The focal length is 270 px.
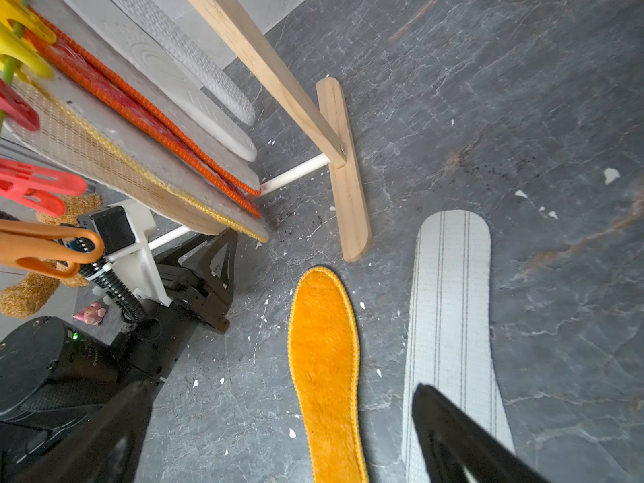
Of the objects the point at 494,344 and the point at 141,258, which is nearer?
the point at 141,258

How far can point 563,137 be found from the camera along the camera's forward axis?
0.237m

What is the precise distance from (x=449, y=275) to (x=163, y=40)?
1.165 ft

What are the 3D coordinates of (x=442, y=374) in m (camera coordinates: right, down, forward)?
(0.094, 0.100, 0.232)

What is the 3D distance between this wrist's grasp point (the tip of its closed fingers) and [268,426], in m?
0.246

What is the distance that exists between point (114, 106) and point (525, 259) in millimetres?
328

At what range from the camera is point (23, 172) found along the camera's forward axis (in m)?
0.115

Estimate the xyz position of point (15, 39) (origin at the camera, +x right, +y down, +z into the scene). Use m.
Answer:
(-0.174, -0.107, 0.130)

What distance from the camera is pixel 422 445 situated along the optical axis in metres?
0.095

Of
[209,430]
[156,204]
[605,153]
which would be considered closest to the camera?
[156,204]

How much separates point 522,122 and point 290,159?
0.790 ft

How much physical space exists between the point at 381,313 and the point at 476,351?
0.076m

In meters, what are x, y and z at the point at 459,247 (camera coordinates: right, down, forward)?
(0.114, 0.005, 0.248)

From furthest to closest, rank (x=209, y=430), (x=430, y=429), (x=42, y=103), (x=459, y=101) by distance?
(x=209, y=430)
(x=459, y=101)
(x=42, y=103)
(x=430, y=429)

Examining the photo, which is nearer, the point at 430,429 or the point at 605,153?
the point at 430,429

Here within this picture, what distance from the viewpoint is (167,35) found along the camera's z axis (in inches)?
10.69

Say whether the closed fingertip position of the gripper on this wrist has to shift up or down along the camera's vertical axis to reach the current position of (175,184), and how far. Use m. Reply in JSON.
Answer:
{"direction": "up", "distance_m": 0.094}

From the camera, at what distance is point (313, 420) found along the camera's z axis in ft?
0.852

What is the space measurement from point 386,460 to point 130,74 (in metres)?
0.375

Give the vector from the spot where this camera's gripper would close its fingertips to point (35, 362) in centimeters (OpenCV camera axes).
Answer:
(-16.6, 2.0, 5.1)

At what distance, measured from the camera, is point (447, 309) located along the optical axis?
9.44 inches

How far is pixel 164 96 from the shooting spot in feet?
0.786

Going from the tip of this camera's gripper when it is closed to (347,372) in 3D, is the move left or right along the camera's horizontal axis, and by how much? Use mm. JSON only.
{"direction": "right", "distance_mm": 34}

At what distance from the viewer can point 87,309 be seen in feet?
1.645

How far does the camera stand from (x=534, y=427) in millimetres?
205

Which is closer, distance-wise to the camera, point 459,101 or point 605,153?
point 605,153

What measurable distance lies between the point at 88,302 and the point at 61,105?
0.605 m
